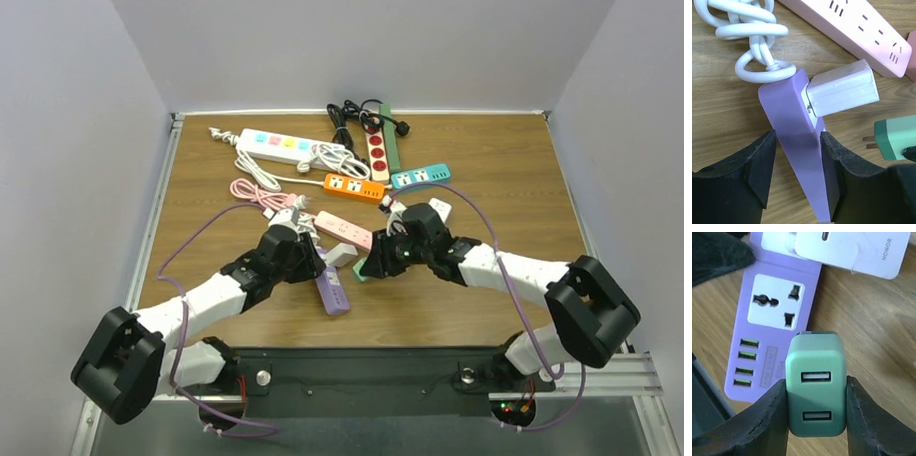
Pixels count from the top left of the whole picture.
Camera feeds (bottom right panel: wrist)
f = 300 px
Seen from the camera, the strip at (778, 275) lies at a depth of twenty centimetres.
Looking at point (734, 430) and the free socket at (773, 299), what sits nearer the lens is point (734, 430).
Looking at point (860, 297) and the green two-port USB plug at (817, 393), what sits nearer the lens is the green two-port USB plug at (817, 393).
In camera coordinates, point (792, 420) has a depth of nine centimetres.
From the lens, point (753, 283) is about twenty centimetres away.
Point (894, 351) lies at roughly twenty centimetres from the camera.
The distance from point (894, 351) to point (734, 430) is fourteen centimetres.
